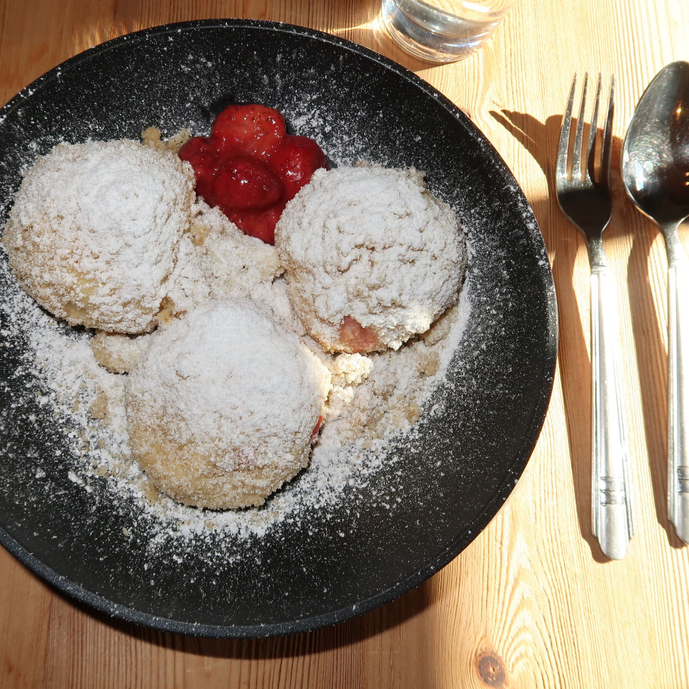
greater longest dimension the metal fork at (604, 308) vs the red strawberry slice at (248, 131)	the metal fork
measured distance the metal fork at (604, 308) to the pan rim at (186, 625)	21 cm
